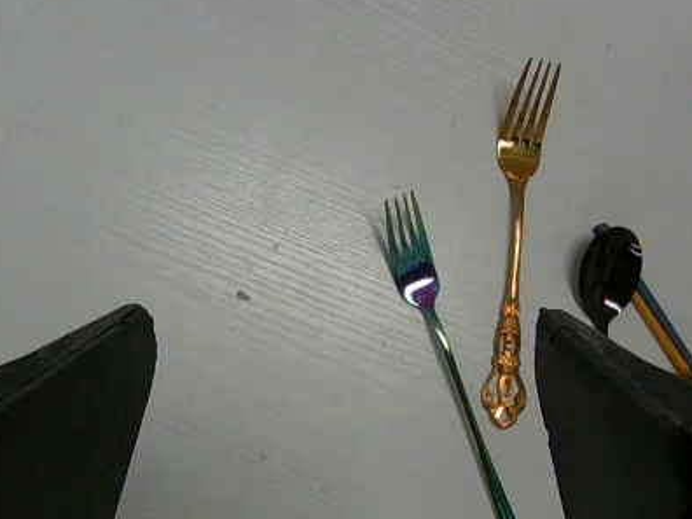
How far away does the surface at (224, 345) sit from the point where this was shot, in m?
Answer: 0.340 m
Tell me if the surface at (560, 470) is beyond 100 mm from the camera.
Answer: Yep
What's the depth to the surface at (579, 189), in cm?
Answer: 39.7 cm
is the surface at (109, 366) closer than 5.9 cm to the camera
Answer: Nope
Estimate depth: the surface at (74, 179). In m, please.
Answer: 0.334 m
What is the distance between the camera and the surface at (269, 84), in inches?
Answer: 14.3 in
